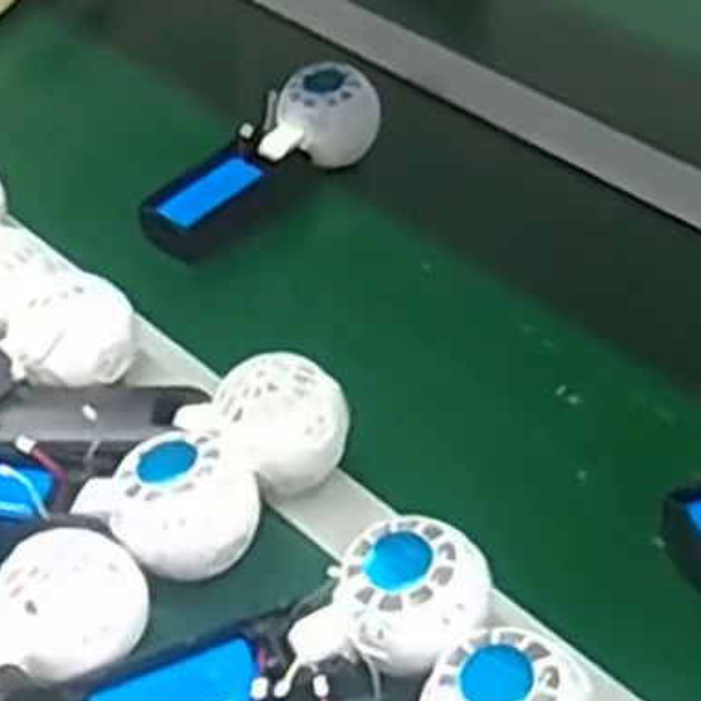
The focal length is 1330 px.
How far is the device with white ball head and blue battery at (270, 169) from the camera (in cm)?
80.7
